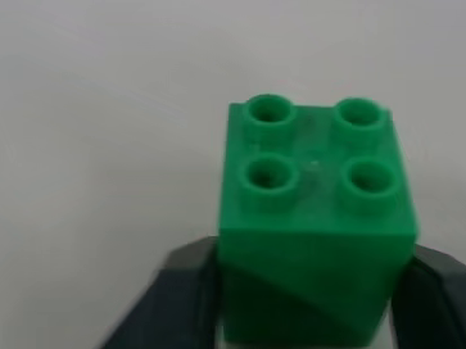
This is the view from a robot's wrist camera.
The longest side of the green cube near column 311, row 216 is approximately two inches.
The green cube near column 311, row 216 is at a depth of three inches.
